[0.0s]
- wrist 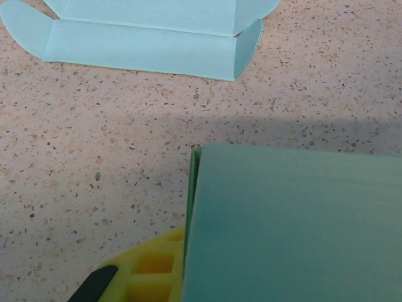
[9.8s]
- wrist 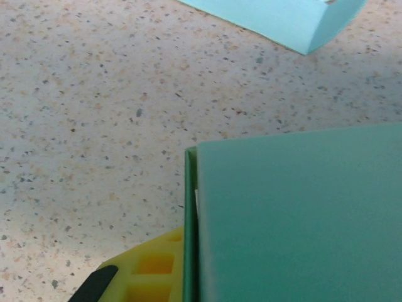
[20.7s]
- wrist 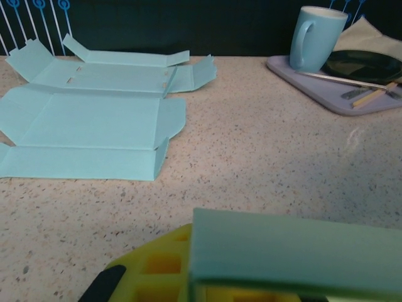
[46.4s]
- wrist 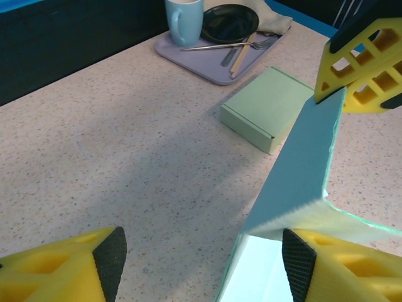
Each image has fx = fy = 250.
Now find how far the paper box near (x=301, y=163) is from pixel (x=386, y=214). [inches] 13.5 inches.
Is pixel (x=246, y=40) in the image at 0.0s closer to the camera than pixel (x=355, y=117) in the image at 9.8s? No.
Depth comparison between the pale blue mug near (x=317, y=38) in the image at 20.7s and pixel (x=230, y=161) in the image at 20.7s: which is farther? The pale blue mug near (x=317, y=38) in the image at 20.7s.
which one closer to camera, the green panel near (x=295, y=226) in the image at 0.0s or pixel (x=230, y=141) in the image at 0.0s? The green panel near (x=295, y=226) in the image at 0.0s.
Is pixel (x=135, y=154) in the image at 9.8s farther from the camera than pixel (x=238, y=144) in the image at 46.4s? No.
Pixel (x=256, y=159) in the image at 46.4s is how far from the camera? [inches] 15.8 inches.
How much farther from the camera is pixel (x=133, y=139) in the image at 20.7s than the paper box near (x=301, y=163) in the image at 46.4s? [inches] 6.5 inches.
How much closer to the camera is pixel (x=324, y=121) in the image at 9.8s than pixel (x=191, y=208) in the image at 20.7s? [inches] 2.5 inches.
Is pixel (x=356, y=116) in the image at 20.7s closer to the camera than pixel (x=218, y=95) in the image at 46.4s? Yes.
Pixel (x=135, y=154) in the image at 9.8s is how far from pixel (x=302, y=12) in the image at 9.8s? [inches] 5.7 inches.
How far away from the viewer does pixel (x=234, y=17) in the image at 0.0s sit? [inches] 7.9 inches.
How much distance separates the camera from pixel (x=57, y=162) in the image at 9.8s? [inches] 5.7 inches.
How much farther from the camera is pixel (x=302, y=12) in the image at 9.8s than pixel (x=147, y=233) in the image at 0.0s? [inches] 1.0 inches.
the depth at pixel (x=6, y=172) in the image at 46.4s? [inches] 15.0 inches.
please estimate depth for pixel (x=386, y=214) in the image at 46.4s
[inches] 13.8 inches.
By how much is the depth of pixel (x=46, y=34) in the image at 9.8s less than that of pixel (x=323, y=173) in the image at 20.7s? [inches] 4.1 inches.
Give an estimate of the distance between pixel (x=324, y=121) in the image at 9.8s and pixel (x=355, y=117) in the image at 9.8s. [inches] 0.8 inches.
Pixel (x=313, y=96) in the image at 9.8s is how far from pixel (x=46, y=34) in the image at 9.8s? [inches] 7.1 inches.
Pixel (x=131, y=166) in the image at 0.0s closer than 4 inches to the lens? No.
